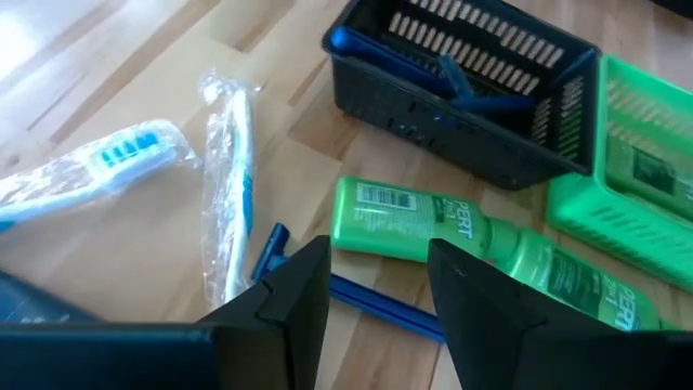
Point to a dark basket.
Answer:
(466, 108)

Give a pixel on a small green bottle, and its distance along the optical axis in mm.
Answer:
[433, 226], 177 mm

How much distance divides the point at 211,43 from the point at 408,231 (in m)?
0.18

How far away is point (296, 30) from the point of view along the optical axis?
10.05 inches

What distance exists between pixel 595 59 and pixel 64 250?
31.5 cm

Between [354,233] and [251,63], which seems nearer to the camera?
[354,233]

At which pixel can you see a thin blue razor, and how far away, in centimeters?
(379, 309), 16.9 centimeters

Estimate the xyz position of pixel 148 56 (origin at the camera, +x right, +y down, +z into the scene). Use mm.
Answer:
(-125, -88, 218)

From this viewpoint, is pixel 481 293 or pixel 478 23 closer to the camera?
pixel 481 293

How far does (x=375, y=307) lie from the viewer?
169 millimetres

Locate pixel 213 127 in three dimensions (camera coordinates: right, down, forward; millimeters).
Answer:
(-77, -40, 200)

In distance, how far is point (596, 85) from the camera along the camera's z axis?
208 mm

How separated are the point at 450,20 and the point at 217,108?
0.17 m

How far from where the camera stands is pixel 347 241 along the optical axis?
0.17m

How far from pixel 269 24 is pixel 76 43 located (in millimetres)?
120

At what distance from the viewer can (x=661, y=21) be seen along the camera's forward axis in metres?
0.38

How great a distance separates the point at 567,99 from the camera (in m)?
0.23

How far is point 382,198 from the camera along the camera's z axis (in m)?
0.18

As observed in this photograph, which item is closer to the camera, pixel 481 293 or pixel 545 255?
pixel 481 293

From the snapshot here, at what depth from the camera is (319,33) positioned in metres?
0.26
